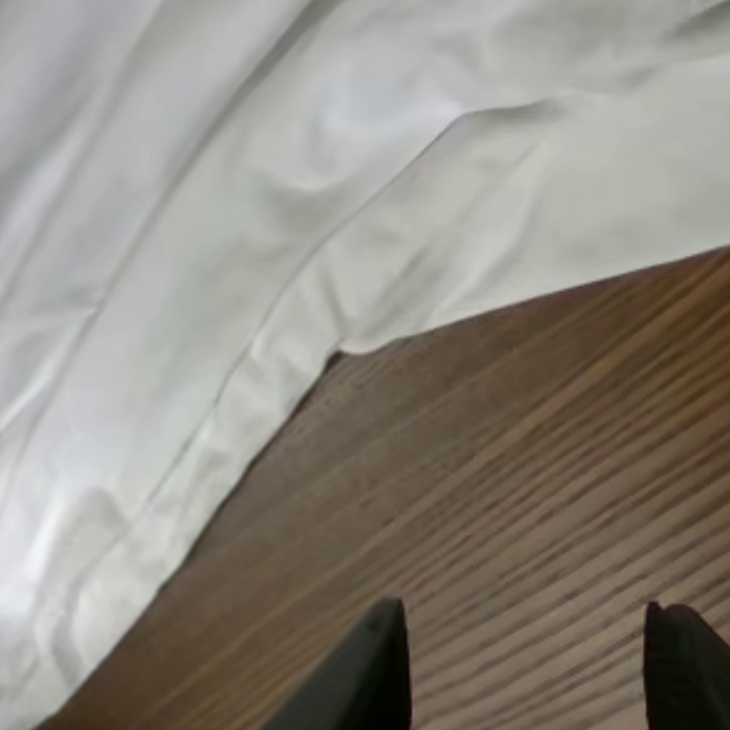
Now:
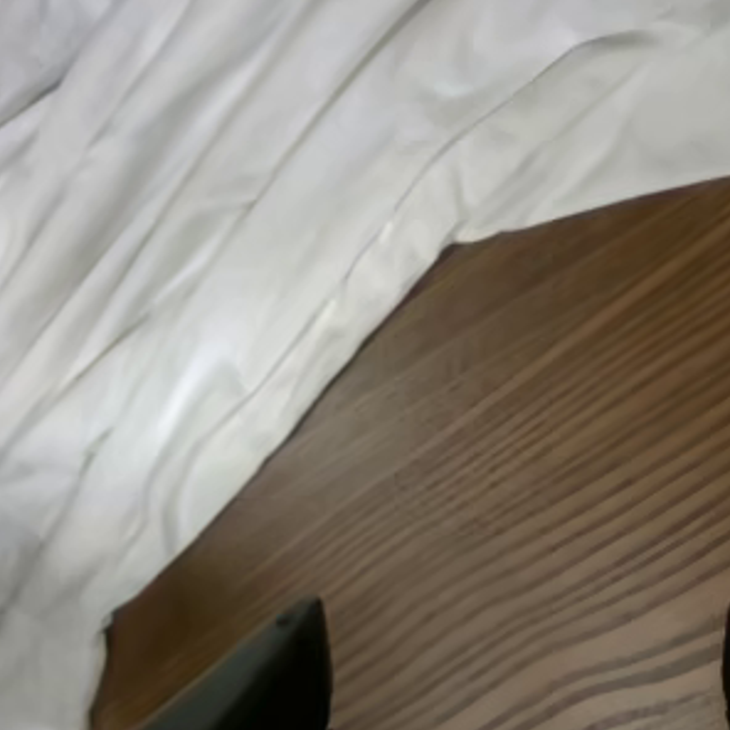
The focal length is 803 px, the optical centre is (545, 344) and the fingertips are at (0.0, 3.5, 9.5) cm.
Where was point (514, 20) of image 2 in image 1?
[375, 96]
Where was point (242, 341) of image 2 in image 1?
[111, 467]
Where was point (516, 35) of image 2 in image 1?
[381, 113]
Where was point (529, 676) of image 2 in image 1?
out of view
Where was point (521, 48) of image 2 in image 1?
[389, 127]
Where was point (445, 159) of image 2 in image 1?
[314, 264]
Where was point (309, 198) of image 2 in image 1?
[158, 311]
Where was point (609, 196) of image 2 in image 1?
[521, 292]
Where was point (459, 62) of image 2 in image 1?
[314, 150]
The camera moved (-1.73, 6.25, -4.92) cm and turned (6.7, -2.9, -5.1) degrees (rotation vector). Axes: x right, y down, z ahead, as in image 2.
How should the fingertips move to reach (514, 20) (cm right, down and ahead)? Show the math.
In image 1: (375, 96)
Lens distortion: small
Corrected for the turn = (375, 96) rotated by (-6.7, 2.9, 5.1) degrees = (439, 186)
Shift in y = 186 - 20 = 166 px
Pixels from centre = 186 - 344 = -158 px
Depth = (focal length · move down - pixels from centre · move ahead) / shift = (803 · 6.25 - (-158) · (-4.92)) / 166 = (5018.75 - 777.36) / 166 = 4241.39 / 166 = 25.6 cm
Right of the camera = (x - centre x) · depth / focal length = (514 - 545) · 25.6 / 803 = -1.0 cm
Down from the camera = (y - centre y) · depth / focal length = (20 - 344) · 25.6 / 803 = -10.3 cm
From the fingertips = (right, down, depth) - fingertips = (-1.0, -10.3, 25.6) - (0.0, 3.5, 9.5) = (-1.0, -13.8, 16.1) cm
Would the fingertips close on that exact spot? no
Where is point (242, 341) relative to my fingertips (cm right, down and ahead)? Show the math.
In image 1: (111, 467)
Lens distortion: small
Corrected for the turn = (111, 467) rotated by (-6.7, 2.9, 5.1) degrees = (140, 523)
Shift in y = 523 - 341 = 182 px
Pixels from centre = 523 - 344 = 179 px
Depth = (focal length · move down - pixels from centre · move ahead) / shift = (803 · 6.25 - 179 · (-4.92)) / 182 = (5018.75 - (-880.68)) / 182 = 5899.43 / 182 = 32.4 cm
Right of the camera = (x - centre x) · depth / focal length = (242 - 545) · 32.4 / 803 = -12.2 cm
Down from the camera = (y - centre y) · depth / focal length = (341 - 344) · 32.4 / 803 = -0.1 cm
From the fingertips = (right, down, depth) - fingertips = (-12.2, -0.1, 32.4) - (0.0, 3.5, 9.5) = (-12.2, -3.6, 22.9) cm
Would the fingertips close on that exact spot? no
